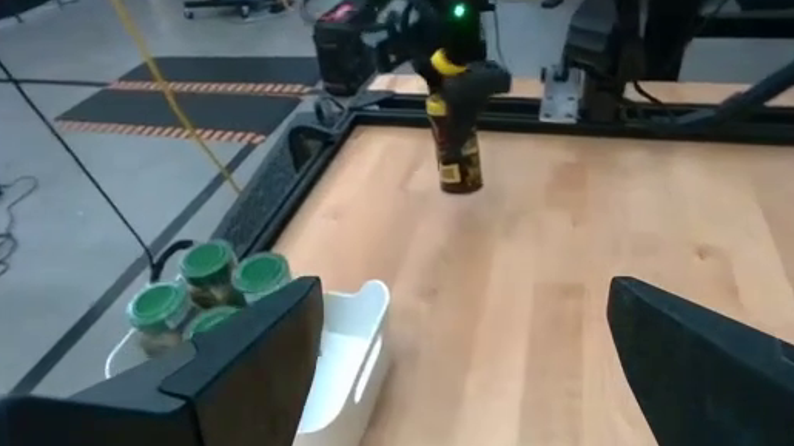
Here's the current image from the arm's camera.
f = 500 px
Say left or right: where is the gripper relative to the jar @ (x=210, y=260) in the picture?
Right
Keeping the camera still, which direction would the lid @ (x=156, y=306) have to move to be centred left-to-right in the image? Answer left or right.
Right
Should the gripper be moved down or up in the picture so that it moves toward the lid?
Down
